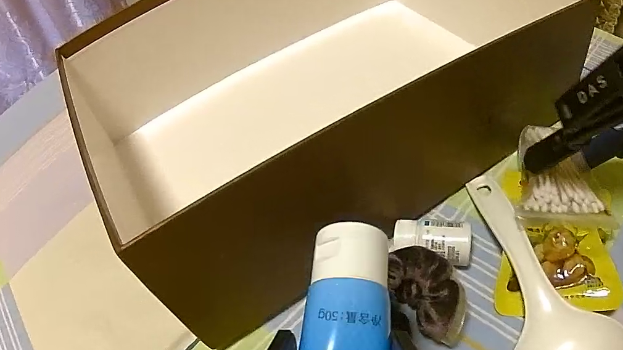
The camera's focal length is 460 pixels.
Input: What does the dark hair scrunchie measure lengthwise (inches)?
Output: 2.4 inches
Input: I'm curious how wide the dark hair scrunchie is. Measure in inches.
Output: 1.2 inches
